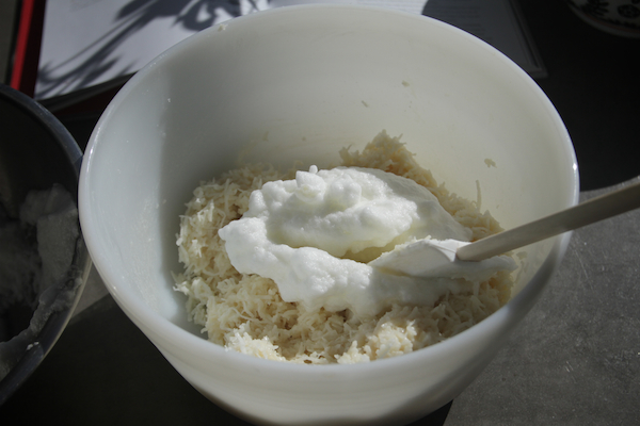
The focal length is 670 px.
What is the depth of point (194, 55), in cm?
34.2
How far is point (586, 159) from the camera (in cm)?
43.0
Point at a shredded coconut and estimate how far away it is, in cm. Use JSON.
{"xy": [292, 323], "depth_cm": 32.9}
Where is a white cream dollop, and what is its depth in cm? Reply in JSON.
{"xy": [340, 239], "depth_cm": 32.6}
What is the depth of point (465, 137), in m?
0.36
